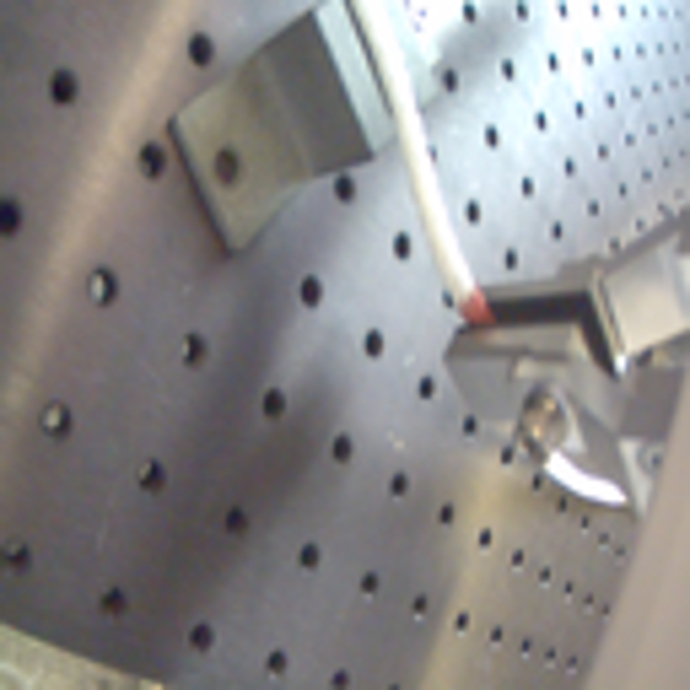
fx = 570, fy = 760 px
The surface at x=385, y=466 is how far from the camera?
roughly 6.5 in

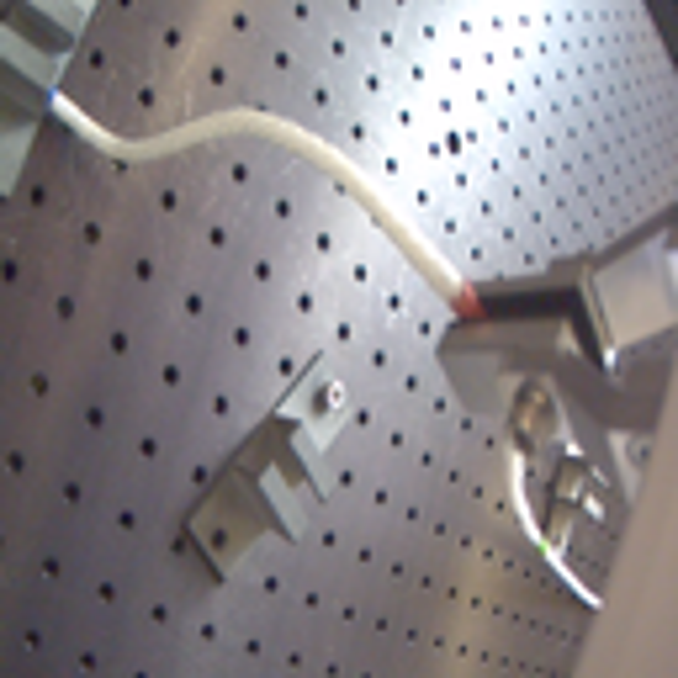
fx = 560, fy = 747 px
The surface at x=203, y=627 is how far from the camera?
roughly 9.3 in

